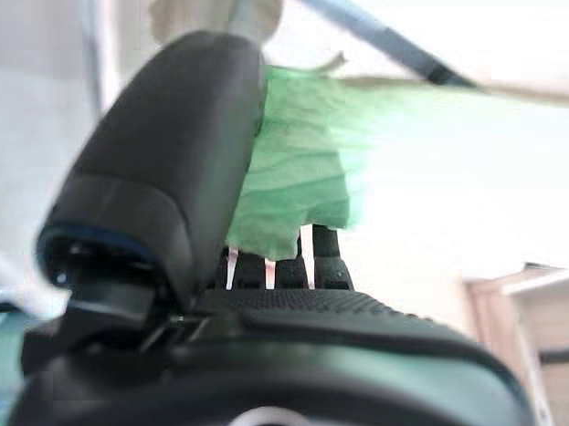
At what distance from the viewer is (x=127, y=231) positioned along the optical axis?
0.05 meters

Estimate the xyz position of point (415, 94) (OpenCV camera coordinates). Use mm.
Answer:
(67, -61, 146)

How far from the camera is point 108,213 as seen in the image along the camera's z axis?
0.156ft

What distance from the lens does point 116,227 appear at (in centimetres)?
4.7

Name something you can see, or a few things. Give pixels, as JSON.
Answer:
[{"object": "green leafy vegetable", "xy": [300, 165]}]

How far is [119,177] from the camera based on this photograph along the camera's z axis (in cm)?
5.1

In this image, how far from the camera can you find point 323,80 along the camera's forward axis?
0.486 ft

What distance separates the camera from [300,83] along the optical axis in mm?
148

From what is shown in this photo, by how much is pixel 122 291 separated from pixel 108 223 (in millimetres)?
13

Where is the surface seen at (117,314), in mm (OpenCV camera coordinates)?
(-30, 18, 47)

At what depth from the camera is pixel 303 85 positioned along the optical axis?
148mm

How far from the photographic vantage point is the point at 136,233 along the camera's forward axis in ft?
0.15
